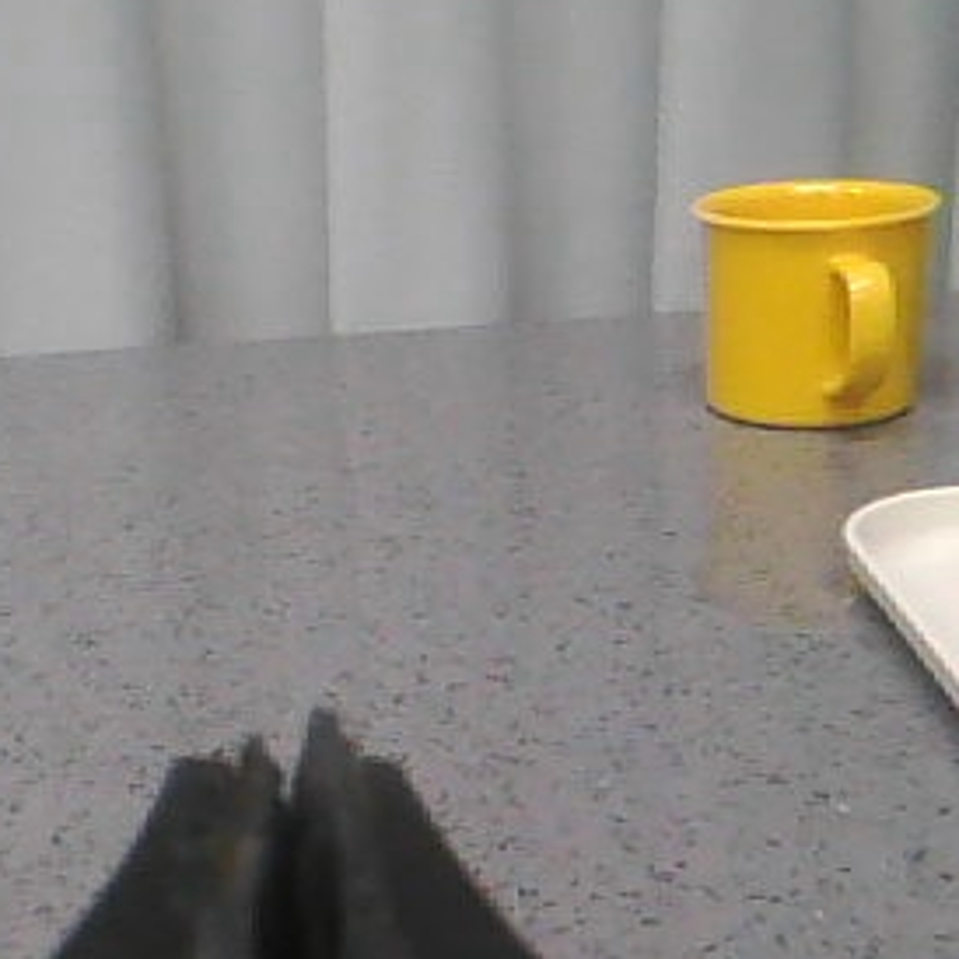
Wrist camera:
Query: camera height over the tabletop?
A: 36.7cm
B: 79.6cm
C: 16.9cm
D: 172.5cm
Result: C: 16.9cm
